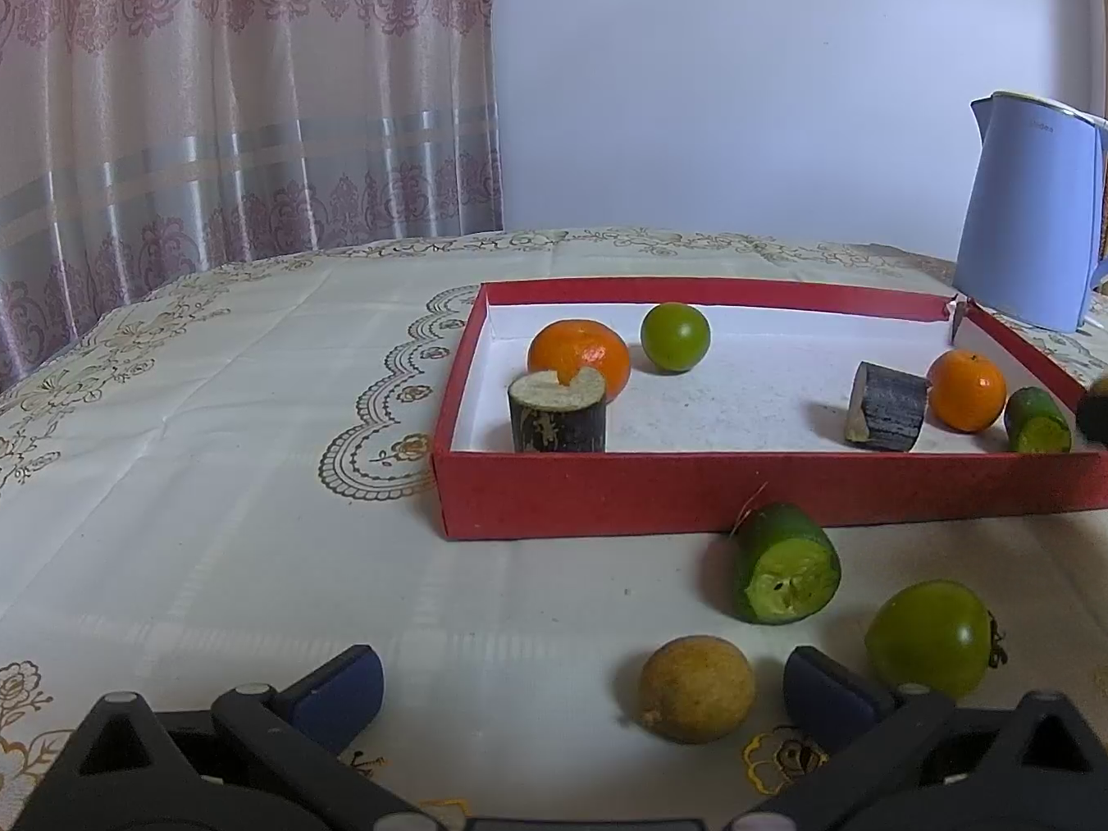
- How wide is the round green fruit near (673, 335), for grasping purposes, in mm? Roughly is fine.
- It's about 34 millimetres across.
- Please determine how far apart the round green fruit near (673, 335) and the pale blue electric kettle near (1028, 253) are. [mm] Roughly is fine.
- Straight line: 424 millimetres.
